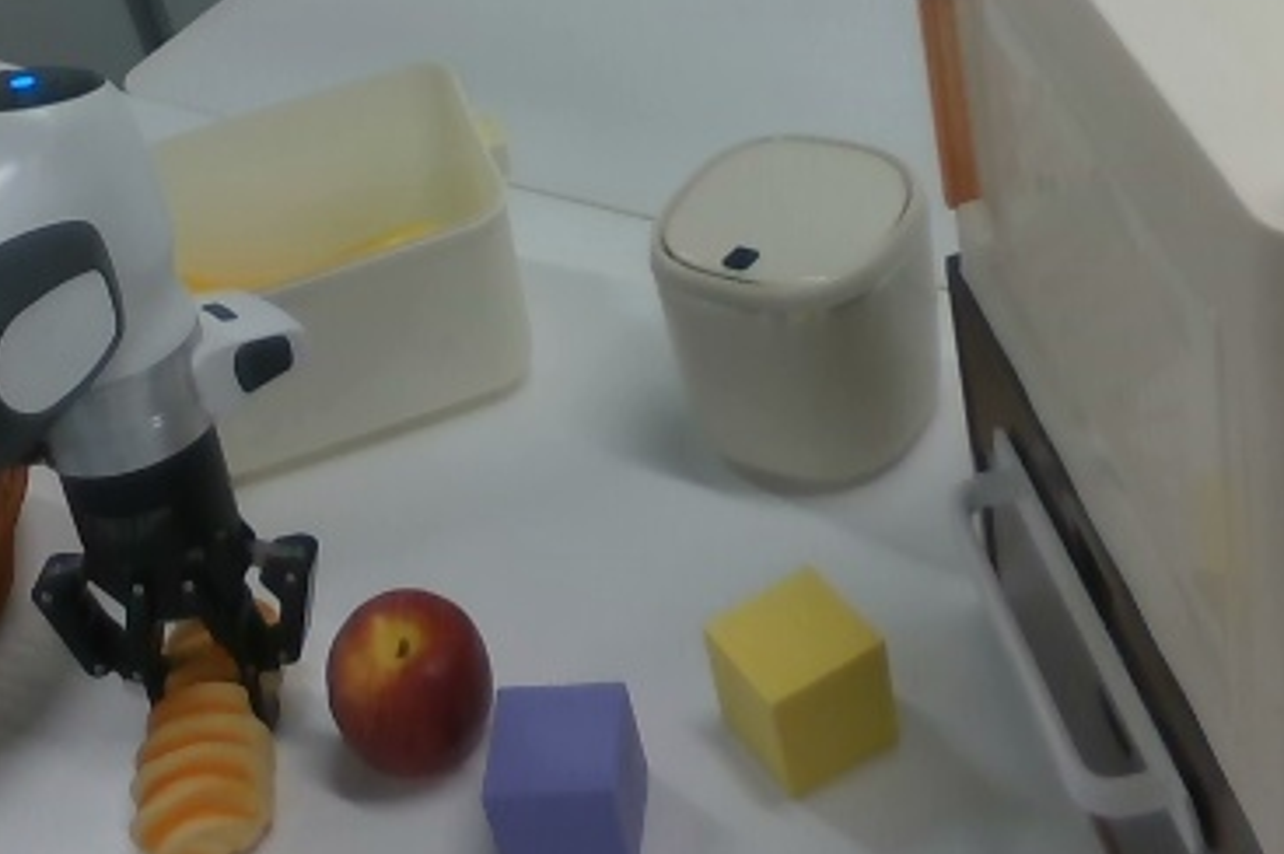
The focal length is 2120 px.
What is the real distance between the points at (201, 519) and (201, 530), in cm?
0.5
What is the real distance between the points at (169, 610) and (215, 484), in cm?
7.7
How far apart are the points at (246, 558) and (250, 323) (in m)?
0.114
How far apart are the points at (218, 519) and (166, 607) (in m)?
0.062
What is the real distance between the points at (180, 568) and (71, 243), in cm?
20.9
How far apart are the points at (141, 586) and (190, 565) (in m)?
0.025
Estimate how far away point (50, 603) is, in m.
1.022
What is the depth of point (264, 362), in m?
0.981
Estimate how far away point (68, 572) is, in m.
1.022
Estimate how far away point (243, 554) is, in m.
0.998
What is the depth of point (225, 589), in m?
1.006
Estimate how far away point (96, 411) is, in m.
0.927
